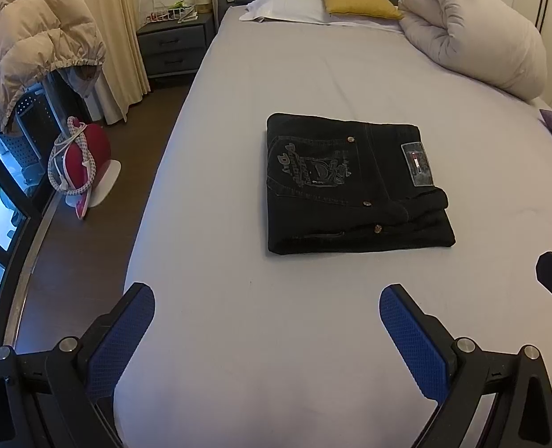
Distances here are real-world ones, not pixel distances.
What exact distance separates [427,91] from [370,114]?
11.09 inches

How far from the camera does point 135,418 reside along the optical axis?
0.196 metres

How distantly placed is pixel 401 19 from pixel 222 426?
1612 mm

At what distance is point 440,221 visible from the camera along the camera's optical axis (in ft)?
1.093

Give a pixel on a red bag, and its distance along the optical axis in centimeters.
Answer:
[84,157], 80.8 centimeters

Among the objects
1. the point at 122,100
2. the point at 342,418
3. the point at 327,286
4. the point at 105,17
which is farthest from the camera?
the point at 122,100

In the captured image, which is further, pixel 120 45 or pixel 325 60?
pixel 120 45

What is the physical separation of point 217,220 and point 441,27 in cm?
115.0

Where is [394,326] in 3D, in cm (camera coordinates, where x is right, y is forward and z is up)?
(5.1, 10.4, -4.4)

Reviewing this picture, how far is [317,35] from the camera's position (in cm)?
84.6

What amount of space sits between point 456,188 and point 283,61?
0.554 metres

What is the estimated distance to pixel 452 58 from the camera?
700 mm

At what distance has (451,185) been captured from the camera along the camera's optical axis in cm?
39.9

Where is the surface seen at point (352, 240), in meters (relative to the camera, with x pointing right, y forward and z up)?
(0.088, 0.307, -0.020)

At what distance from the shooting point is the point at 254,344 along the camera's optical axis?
0.840ft

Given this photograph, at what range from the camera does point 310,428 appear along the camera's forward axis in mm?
205

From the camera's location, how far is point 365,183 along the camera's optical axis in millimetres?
364

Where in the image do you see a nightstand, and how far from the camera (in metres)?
(173,42), 1.213 metres

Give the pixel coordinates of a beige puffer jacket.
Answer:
[26, 37]

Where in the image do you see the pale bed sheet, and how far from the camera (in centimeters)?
[319,69], 64.1 centimeters

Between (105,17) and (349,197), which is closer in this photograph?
(349,197)
